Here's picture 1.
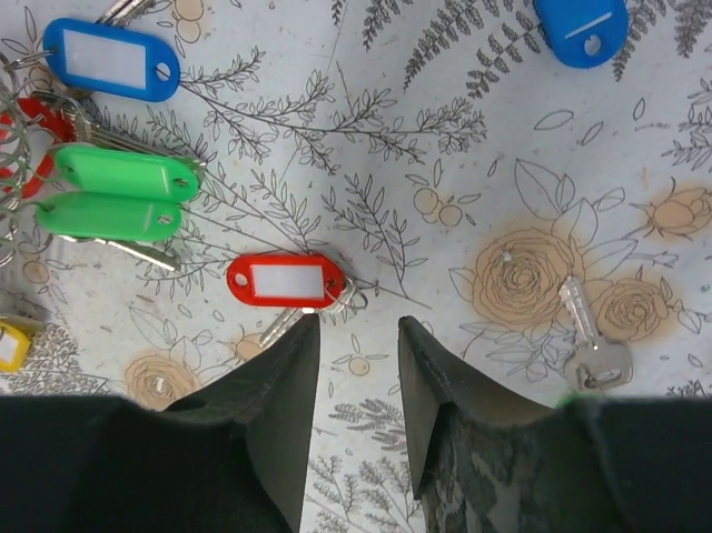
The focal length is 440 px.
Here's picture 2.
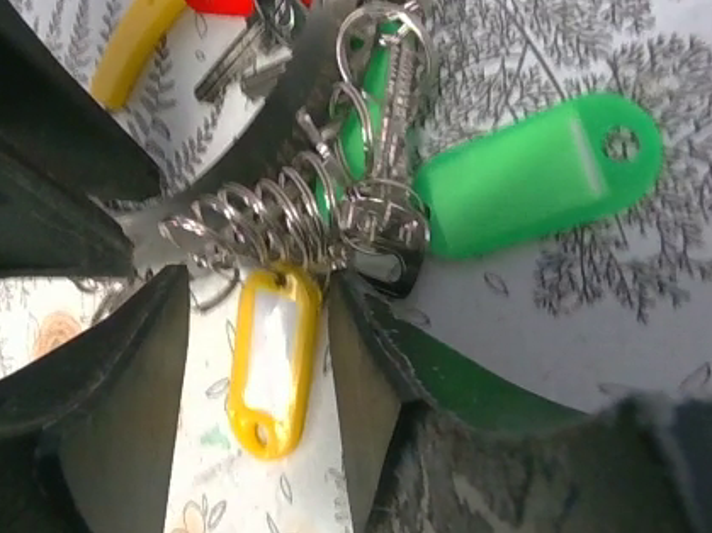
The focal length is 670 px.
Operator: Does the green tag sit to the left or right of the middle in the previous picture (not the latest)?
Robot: Left.
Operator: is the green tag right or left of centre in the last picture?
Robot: Right.
